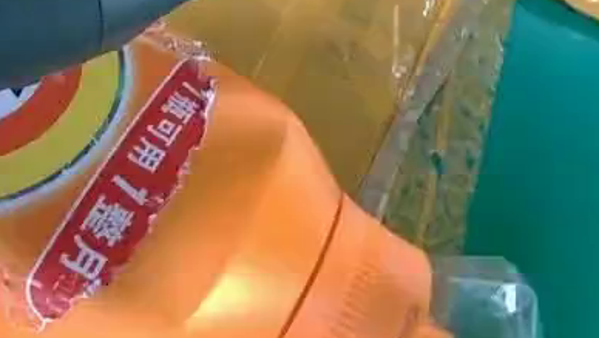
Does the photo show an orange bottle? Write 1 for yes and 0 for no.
1
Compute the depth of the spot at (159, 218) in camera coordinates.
around 128 millimeters
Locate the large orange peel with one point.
not visible
